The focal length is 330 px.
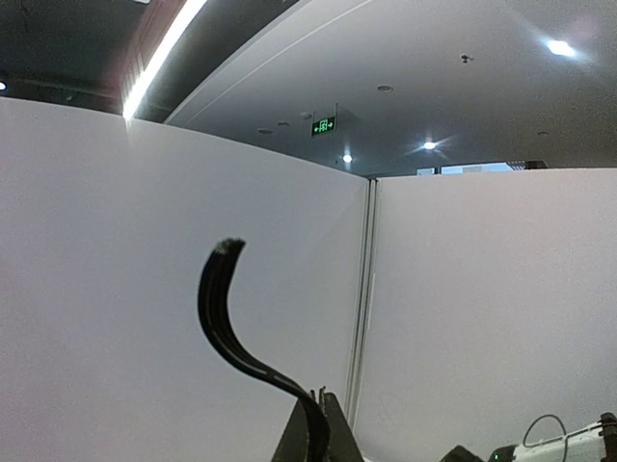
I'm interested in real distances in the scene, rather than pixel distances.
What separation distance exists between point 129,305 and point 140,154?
1.037ft

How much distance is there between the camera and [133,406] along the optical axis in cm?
58.5

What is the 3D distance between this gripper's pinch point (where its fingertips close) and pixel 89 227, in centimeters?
63.2

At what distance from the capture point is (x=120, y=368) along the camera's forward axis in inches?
22.55

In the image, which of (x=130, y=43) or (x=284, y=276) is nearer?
(x=284, y=276)

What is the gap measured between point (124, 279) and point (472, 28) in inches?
78.99

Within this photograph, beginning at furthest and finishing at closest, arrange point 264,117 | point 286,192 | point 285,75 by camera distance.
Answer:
point 264,117, point 285,75, point 286,192

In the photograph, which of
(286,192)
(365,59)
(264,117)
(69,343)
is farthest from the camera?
(264,117)

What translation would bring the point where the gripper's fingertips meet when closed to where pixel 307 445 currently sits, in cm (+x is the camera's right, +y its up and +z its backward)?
(-0.3, 0.6, 2.9)

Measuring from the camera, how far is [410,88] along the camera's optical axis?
2.250 m

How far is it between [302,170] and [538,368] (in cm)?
81.6

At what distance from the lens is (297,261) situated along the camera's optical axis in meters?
0.885

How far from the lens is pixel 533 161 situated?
3017 millimetres

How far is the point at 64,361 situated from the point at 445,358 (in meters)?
0.943

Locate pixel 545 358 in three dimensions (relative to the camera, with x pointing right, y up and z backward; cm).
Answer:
(56.0, -29.4, -61.6)

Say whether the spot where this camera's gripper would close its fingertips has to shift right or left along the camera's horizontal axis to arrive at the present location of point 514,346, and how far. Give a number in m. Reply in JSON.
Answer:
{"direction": "right", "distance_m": 0.502}

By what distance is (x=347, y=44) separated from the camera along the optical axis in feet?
6.075

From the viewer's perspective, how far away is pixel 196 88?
9.251 feet

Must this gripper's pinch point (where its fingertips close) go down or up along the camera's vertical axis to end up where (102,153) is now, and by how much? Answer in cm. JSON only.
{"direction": "up", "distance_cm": 22.2}

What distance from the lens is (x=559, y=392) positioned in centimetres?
57.1

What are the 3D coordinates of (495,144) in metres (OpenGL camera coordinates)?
(1.841, 0.947, -2.883)

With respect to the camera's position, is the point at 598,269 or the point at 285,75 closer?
the point at 598,269

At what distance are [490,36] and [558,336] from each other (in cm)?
170.7

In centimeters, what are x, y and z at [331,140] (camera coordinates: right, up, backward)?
(19.2, 112.4, -363.4)

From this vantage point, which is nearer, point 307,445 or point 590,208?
point 307,445

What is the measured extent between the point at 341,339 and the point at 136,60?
10.613 ft

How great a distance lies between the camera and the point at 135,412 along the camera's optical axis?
586 mm
